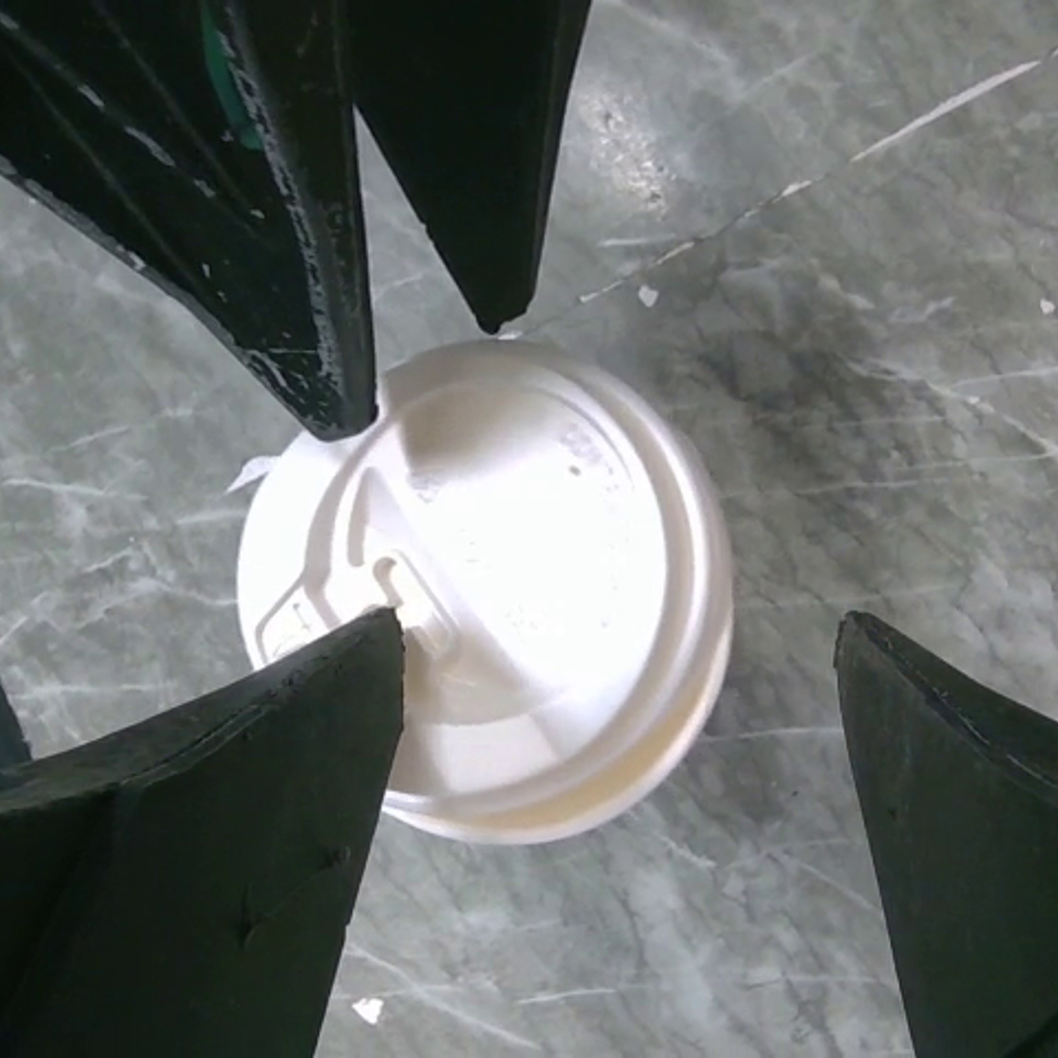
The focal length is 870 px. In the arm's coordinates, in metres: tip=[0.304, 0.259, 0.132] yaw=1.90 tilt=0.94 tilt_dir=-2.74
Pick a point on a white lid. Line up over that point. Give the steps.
White lid: at (534, 523)
Going straight down, the gripper lands at: (620, 631)
Offset right in the image ≈ -0.015 m
Offset up in the image ≈ 0.019 m
Image right, in the arm's axes = (cos(yaw), sin(yaw)) = (cos(1.90), sin(1.90)) = (-0.323, 0.946)
Image up, in the arm's axes = (-sin(yaw), cos(yaw)) = (-0.946, -0.323)
Move = offset right × image right + offset up × image up = -0.015 × (-0.323, 0.946) + 0.019 × (-0.946, -0.323) = (-0.013, -0.020) m
Goal = tip + move = (0.304, 0.259) + (-0.013, -0.020) = (0.291, 0.239) m
Length of the move = √((-0.013)² + (-0.020)²) = 0.024 m
Lined up before the move (within 0.02 m)? 0.024 ≥ 0.02, so no
